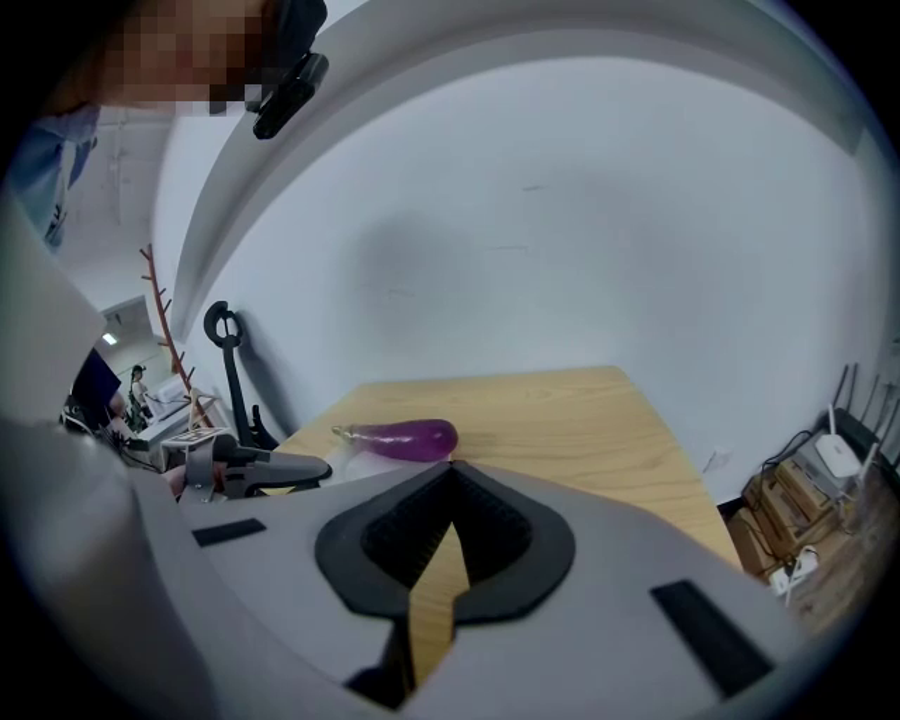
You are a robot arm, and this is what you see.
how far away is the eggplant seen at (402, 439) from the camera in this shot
22.3 centimeters.
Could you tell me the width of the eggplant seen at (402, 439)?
4.1 centimeters.
